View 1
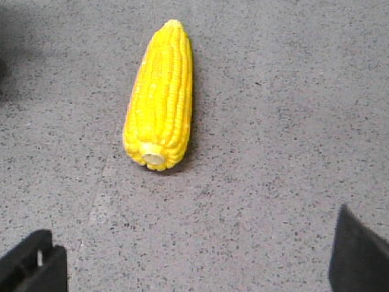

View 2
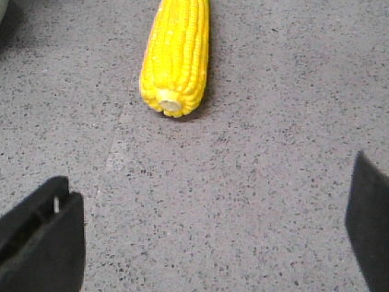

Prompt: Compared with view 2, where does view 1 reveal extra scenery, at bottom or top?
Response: top

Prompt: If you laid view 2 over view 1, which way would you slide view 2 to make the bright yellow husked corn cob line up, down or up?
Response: down

